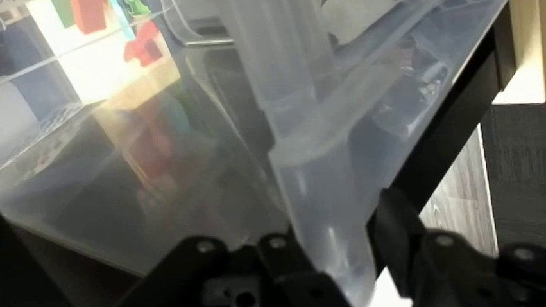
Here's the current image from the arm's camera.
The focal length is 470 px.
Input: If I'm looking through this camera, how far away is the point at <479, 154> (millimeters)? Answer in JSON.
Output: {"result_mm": 1521}
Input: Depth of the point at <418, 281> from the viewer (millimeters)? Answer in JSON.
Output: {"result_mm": 136}
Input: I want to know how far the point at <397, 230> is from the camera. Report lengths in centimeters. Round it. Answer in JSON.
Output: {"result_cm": 16}
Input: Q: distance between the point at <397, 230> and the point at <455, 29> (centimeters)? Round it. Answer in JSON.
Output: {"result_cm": 16}
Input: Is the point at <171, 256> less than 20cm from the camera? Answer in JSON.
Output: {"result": true}
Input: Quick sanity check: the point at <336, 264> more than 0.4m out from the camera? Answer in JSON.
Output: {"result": false}
